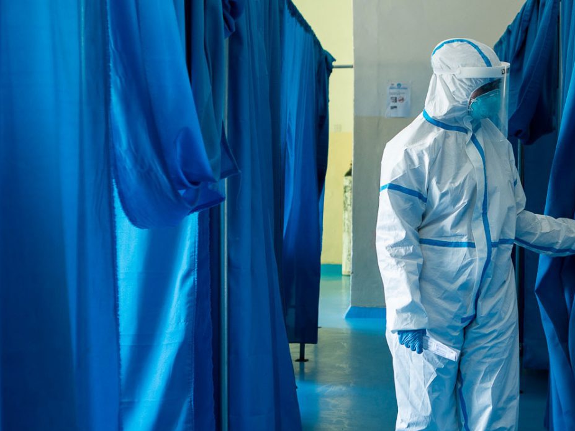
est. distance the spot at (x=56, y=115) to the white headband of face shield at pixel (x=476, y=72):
1.52 meters.
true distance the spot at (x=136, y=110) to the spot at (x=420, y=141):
0.96 meters.
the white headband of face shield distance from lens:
3.04 meters.
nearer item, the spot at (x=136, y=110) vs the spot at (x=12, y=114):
The spot at (x=12, y=114).
